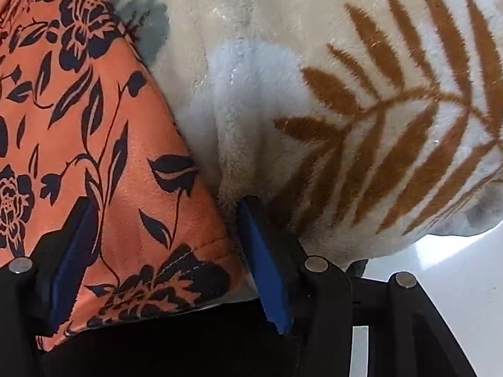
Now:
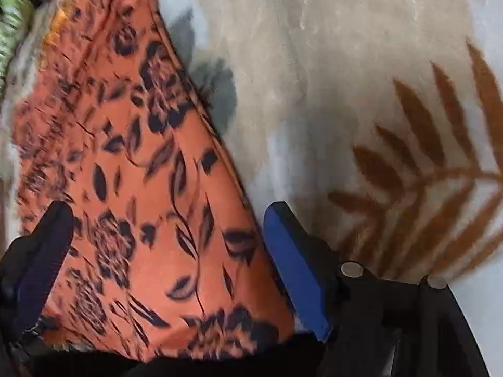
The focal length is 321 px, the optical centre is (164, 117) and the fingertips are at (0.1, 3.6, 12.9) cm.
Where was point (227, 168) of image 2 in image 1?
[157, 92]
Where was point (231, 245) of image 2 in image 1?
[163, 174]
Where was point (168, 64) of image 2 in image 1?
out of view
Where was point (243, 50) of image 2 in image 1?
out of view
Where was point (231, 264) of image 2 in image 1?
[163, 199]
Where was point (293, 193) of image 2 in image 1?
[235, 113]
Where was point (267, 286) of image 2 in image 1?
[214, 218]
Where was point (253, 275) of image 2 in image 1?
[196, 205]
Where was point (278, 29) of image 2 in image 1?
out of view
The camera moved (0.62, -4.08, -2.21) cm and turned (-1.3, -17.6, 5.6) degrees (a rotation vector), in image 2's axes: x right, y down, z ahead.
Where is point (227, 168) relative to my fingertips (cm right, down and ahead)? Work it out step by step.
In image 1: (157, 92)
Lens distortion: small
Without the rotation = (157, 92) rotated by (1.3, 17.6, -5.6) degrees = (255, 79)
Parallax in y = 79 − 168 = -89 px
Pixels from centre = 79 − 117 = -38 px
Depth = (focal length × move down − pixels from centre × move ahead) ÷ parallax = (321 × (-4.08) − (-38) × (-2.21)) ÷ (-89) = (-1309.68 − 83.98) ÷ (-89) = -1393.66 ÷ (-89) = 15.7 cm
Right of the camera = (x − centre x) × depth ÷ focal length = (227 − 164) × 15.7 ÷ 321 = 3.1 cm
Down from the camera = (y − centre y) × depth ÷ focal length = (168 − 117) × 15.7 ÷ 321 = 2.5 cm
From the fingertips = (right, down, depth) − fingertips = (3.1, 2.5, 15.7) − (0.1, 3.6, 12.9) = (3.0, -1.1, 2.8) cm
Between the fingers? no
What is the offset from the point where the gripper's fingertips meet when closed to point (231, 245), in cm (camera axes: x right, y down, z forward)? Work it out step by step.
In image 1: (163, 174)
Lens distortion: too large to triangulate
Estimated depth ≈ 14.6 cm
Right of the camera ≈ 3.3 cm
Down from the camera ≈ 6.3 cm
From the fingertips = (right, down, depth) − fingertips = (3.3, 6.3, 14.6) − (0.1, 3.6, 12.9) = (3.2, 2.7, 1.7) cm
Between the fingers? no
